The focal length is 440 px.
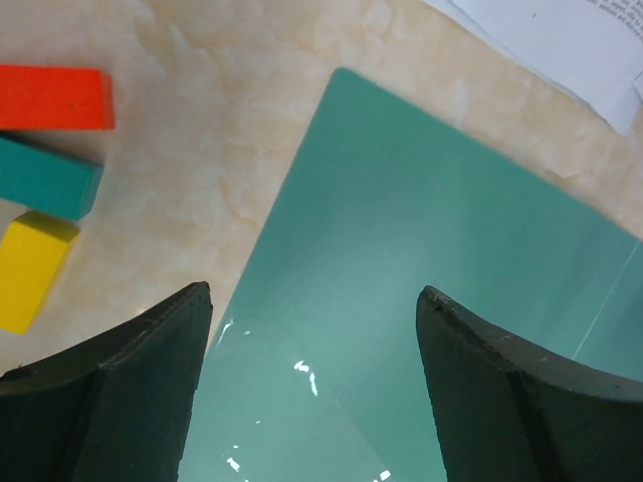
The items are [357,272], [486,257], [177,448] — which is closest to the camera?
[177,448]

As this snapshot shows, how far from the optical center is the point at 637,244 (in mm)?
316

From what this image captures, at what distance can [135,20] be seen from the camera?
199 mm

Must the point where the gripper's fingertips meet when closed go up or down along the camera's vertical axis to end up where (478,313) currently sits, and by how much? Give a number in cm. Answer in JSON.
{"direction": "down", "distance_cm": 2.9}

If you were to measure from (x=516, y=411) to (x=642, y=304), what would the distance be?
1.079ft

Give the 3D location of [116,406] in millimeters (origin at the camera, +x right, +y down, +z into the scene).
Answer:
(-38, 31, 79)

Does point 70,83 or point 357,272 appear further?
point 357,272

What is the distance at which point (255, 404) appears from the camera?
26.5 cm

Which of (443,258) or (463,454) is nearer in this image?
(463,454)

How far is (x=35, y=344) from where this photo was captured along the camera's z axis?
222 millimetres

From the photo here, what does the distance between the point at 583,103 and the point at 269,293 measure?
228 mm

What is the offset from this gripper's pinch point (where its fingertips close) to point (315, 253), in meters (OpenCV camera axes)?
(0.001, -0.012, 0.103)

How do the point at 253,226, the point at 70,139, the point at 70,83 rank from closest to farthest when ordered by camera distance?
the point at 70,83 < the point at 70,139 < the point at 253,226

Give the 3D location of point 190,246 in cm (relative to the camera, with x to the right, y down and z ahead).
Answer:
(-7.1, 0.3, 23.1)

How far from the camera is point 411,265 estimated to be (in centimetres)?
27.0

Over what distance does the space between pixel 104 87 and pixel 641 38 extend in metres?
0.312

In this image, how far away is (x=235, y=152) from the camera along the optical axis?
0.226 m

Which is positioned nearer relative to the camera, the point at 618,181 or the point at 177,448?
the point at 177,448

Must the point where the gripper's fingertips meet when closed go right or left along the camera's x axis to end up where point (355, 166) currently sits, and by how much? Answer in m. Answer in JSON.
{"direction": "right", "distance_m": 0.023}

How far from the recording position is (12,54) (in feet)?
0.620

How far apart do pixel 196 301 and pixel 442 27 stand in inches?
7.98

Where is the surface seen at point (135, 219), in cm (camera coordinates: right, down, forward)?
(-9.6, -1.1, 22.0)

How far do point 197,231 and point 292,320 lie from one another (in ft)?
0.253

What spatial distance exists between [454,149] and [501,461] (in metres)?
0.206

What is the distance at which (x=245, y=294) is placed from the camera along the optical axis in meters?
0.246

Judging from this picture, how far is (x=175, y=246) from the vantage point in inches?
9.02

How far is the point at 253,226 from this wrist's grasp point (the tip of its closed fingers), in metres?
0.099
